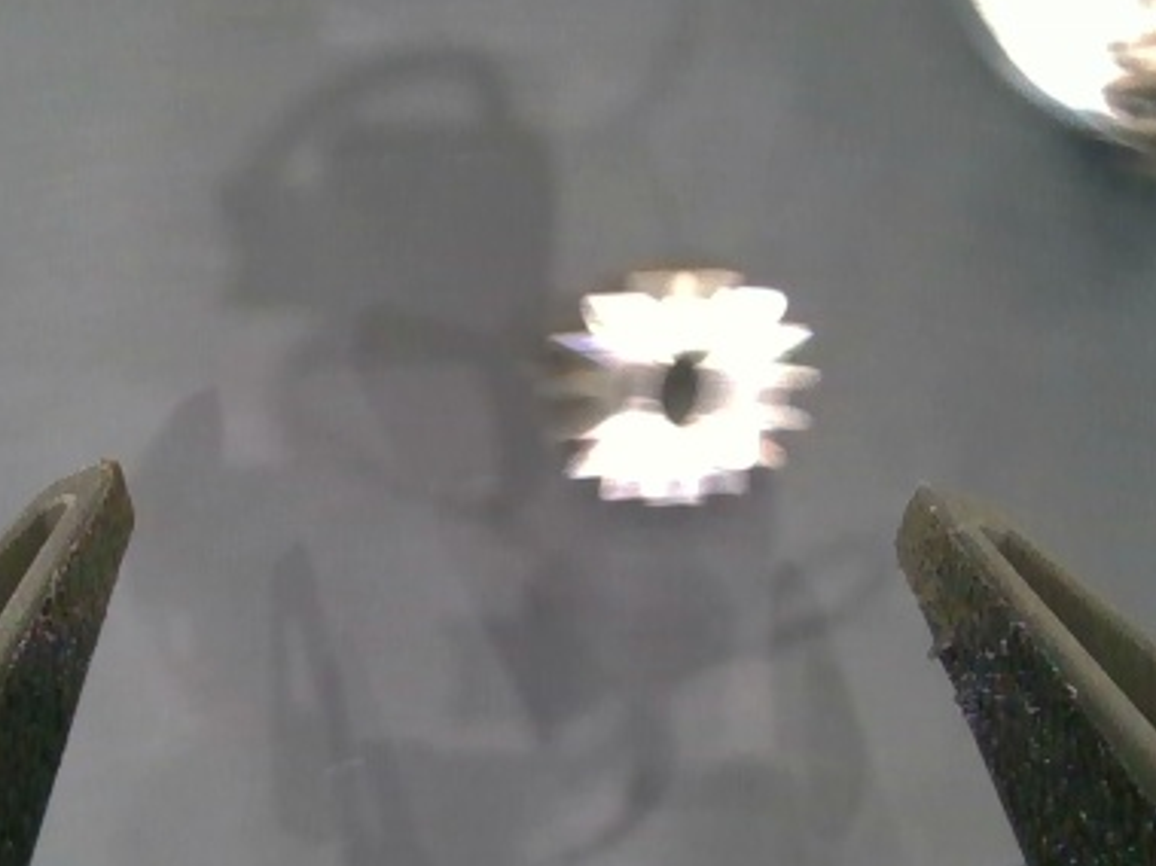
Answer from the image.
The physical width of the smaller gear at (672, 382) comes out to 2.0 inches.
